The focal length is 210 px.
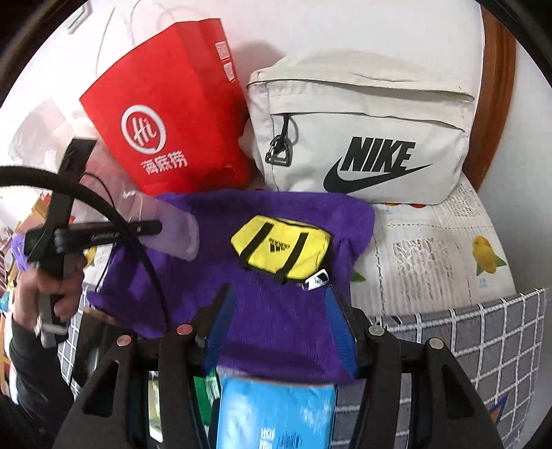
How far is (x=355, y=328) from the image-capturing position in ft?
0.253

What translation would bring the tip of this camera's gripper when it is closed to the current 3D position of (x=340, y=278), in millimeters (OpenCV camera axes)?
(56, 5, 63)

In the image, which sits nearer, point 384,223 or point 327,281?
point 327,281

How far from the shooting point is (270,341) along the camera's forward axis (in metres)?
0.193

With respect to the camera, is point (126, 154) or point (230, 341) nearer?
point (230, 341)

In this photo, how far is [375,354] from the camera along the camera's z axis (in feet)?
0.208

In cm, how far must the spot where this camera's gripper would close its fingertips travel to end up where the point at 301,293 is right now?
9.4

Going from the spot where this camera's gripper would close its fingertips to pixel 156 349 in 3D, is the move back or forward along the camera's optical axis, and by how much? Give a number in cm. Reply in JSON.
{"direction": "back", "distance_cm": 6.3}

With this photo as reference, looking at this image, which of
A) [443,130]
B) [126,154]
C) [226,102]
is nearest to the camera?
[443,130]

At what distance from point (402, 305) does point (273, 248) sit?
15.8 centimetres

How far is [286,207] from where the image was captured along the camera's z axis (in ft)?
0.879

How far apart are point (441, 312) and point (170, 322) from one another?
310mm

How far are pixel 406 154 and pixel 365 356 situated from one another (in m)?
0.231

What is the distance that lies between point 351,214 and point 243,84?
0.874 feet

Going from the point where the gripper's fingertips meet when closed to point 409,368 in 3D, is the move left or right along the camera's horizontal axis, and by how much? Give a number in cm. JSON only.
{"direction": "right", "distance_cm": 5.0}

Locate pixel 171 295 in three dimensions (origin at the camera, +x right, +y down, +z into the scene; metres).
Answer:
(-0.142, 0.078, 0.244)

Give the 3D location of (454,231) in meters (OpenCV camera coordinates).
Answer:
(0.245, -0.004, 0.226)

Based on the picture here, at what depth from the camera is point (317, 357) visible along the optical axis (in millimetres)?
161

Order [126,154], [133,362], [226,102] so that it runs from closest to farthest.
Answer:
1. [133,362]
2. [226,102]
3. [126,154]

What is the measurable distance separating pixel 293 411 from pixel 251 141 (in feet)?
1.020

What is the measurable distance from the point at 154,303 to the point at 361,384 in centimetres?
26.7

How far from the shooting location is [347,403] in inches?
5.75

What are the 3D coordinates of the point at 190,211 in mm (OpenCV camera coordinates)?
(-139, -36, 309)

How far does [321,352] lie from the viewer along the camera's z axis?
0.161m

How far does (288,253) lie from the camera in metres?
0.230

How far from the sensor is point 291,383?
0.133 meters

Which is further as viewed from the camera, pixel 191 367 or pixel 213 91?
pixel 213 91
